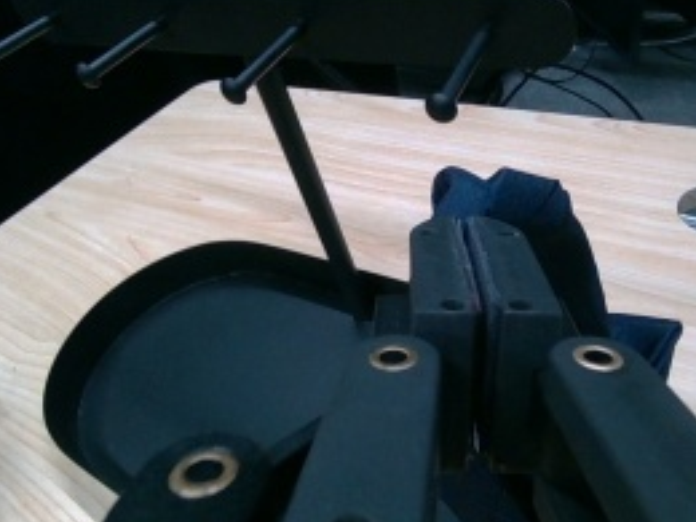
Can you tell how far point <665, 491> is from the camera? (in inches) 1.9 inches
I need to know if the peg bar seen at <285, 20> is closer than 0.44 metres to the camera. yes
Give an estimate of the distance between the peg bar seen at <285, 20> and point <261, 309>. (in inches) 8.1 inches
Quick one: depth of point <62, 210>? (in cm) 53.8 centimetres
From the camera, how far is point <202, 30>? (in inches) 8.8 inches
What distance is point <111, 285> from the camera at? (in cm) 43.9 centimetres
